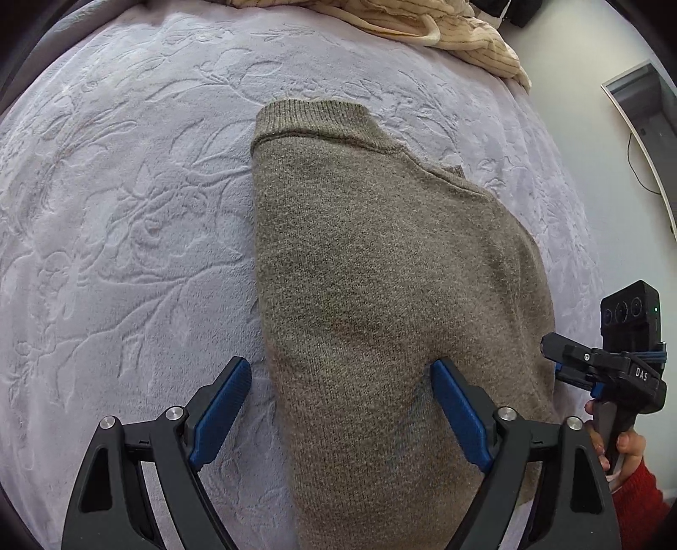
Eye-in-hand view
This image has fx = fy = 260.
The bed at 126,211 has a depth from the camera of 0.10 meters.
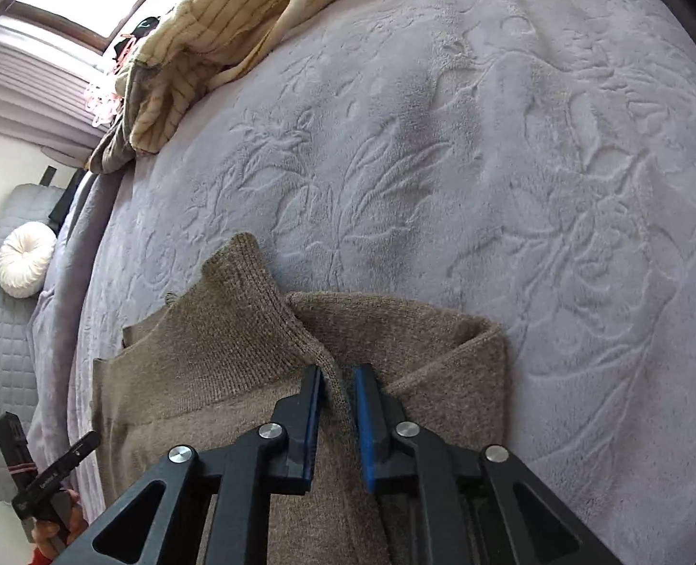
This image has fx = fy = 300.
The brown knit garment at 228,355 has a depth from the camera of 0.15 meters.
